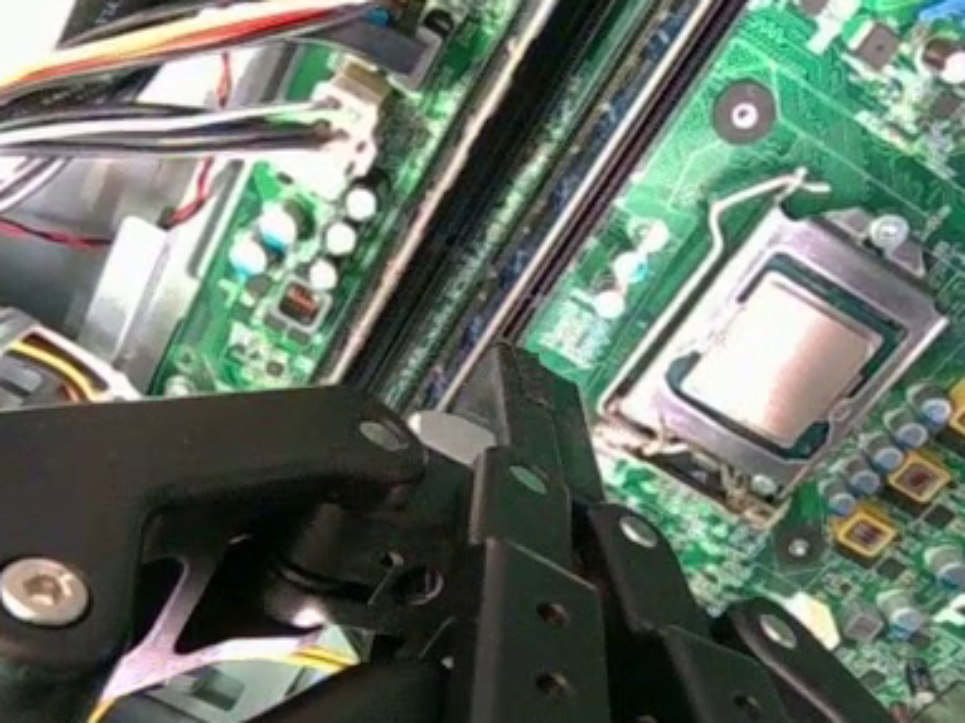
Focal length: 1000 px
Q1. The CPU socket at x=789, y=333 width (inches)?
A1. approx. 2.6 inches

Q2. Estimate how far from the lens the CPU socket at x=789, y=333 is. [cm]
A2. approx. 21.1 centimetres

